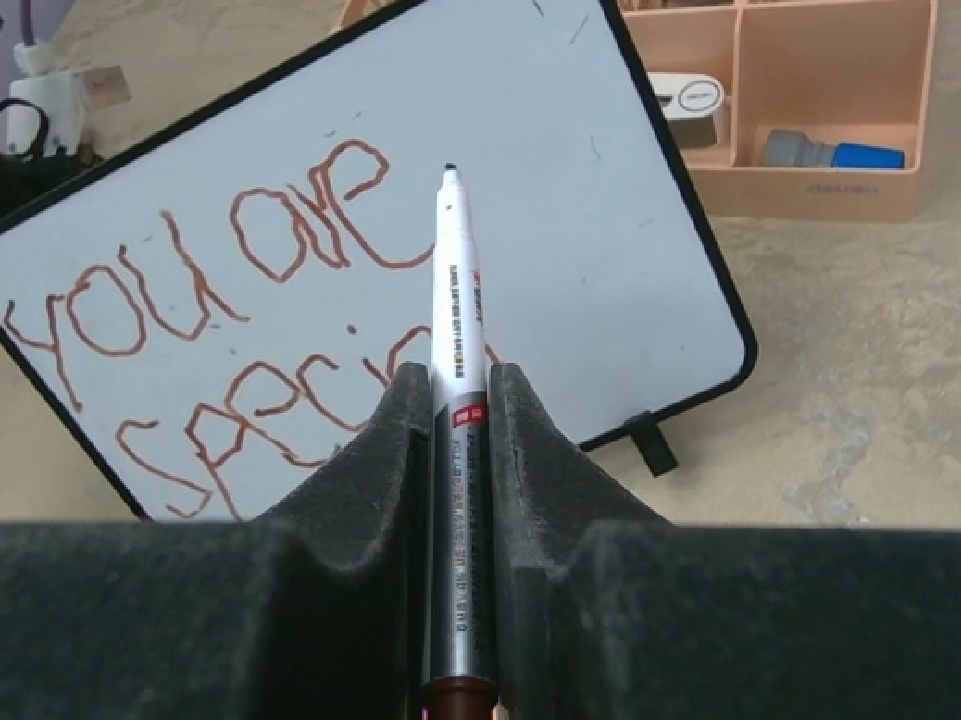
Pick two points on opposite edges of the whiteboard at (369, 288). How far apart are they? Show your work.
Physical size ≈ 29.5 cm
Edges: (76, 435), (669, 139)
Apparent size = √((669 − 76)² + (435 − 139)²) = 663 px
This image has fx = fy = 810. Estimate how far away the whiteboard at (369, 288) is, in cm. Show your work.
Depth = focal length × physical size / apparent size = 810 × 29.5 / 663 = 36.0 cm
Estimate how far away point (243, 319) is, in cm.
34.8
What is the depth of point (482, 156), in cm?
31.9
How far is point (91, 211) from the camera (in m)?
0.331
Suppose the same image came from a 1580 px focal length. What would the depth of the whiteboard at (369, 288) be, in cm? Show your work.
Depth = focal length × physical size / apparent size = 1580 × 29.5 / 663 = 70.3 cm
